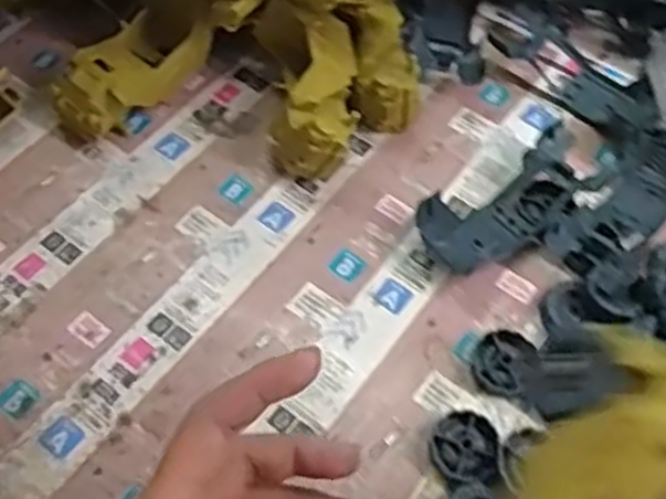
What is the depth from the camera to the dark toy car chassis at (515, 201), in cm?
57.1
